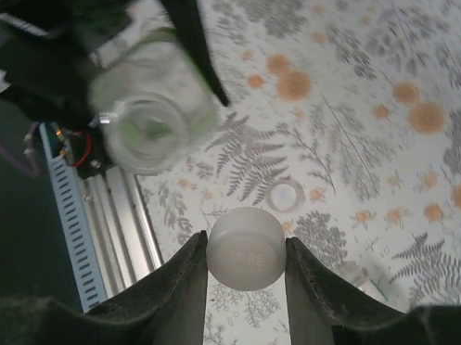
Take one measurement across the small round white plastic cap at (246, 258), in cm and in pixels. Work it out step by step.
Real size ≈ 3.2 cm
Opposite edges: (246, 208), (246, 290)
Apparent size = 290 - 208 = 82 px
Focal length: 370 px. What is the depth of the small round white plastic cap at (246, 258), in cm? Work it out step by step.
Depth = focal length * real size / apparent size = 370 * 3.2 / 82 = 14.4 cm
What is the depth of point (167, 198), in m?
0.505
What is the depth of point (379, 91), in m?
0.465
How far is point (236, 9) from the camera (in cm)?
54.6
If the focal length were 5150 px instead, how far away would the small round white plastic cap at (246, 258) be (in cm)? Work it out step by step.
Depth = focal length * real size / apparent size = 5150 * 3.2 / 82 = 201.0 cm
